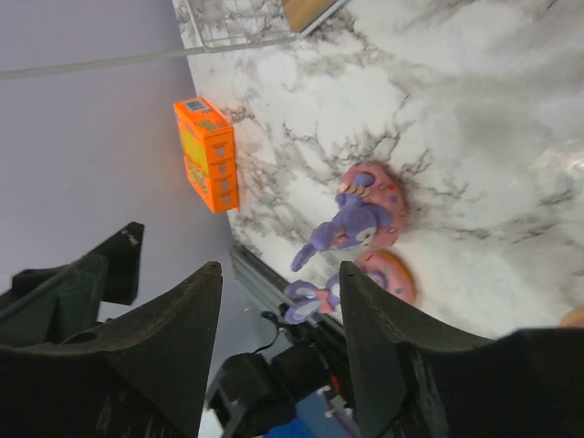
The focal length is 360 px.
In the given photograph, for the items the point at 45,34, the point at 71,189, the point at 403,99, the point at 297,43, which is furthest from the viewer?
the point at 71,189

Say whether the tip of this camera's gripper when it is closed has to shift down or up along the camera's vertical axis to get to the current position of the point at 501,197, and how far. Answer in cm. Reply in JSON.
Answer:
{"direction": "up", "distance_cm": 3.2}

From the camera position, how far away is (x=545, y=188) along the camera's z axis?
170 mm

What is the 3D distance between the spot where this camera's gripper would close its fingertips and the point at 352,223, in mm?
95

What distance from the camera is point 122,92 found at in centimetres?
50.6

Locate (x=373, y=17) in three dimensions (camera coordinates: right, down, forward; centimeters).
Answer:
(4.8, -12.4, 21.7)

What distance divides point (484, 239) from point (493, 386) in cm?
19.4

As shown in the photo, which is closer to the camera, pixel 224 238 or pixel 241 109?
pixel 241 109

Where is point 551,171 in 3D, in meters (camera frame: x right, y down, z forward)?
(0.120, -0.023, 0.165)

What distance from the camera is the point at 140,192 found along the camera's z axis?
0.559 m

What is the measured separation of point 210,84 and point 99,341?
0.462 m

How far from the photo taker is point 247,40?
35.4cm

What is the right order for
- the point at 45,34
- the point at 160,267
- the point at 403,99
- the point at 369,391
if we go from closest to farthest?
the point at 369,391 < the point at 403,99 < the point at 45,34 < the point at 160,267

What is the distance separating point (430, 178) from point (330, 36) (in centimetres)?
12.4

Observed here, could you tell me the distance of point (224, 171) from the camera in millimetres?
496

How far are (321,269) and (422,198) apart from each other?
0.182 metres

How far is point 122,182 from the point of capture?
54.1 cm

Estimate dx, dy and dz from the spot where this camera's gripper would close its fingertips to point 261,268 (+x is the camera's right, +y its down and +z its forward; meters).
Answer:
(-0.046, 0.056, 0.420)

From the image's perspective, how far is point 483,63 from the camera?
0.173 meters

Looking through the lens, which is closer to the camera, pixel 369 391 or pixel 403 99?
pixel 369 391

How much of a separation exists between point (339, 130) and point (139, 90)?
36.9 centimetres

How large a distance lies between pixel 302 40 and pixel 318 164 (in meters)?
0.103

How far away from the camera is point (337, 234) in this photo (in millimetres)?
223

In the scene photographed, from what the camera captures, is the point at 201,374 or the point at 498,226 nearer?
the point at 201,374

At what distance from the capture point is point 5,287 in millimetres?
495

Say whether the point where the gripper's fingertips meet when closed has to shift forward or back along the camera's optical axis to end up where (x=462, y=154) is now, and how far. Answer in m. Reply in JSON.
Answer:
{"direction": "forward", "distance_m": 0.052}

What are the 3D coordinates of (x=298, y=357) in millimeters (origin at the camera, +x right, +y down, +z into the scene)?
(5, 169, 444)
